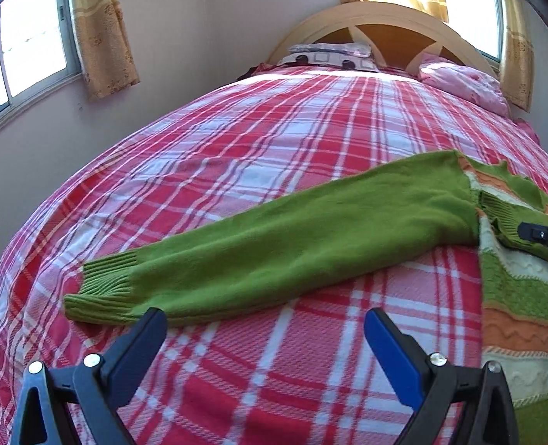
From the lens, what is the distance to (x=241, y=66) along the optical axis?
165.7 centimetres

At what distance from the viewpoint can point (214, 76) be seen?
1.71 m

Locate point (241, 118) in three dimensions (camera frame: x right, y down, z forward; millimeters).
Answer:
(-63, -206, 434)

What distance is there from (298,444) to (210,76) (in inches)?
84.46

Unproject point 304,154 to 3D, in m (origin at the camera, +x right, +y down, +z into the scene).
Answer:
(0.040, -0.090, 0.301)

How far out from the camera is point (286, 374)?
0.11 meters

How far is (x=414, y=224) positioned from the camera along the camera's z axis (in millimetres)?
171

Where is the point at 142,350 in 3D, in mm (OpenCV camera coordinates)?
(-53, 51, 75)

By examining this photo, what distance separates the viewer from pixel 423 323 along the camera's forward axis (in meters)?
0.12

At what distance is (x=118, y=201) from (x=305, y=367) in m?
0.28

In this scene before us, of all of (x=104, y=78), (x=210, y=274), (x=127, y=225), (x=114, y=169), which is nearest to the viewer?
(x=210, y=274)

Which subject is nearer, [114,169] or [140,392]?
[140,392]

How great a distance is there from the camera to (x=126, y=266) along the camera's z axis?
0.565 feet

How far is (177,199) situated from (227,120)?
0.26 meters

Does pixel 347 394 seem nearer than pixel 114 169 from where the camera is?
Yes

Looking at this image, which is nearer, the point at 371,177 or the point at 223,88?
the point at 371,177

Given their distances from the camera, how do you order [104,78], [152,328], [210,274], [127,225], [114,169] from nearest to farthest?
[152,328] → [210,274] → [127,225] → [114,169] → [104,78]

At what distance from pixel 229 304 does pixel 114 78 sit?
52.16 inches

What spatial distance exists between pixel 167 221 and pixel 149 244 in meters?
0.04

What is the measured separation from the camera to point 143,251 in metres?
0.18

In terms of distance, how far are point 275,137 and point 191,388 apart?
33.6cm

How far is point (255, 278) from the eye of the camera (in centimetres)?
15.3

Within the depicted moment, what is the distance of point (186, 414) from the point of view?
94 mm
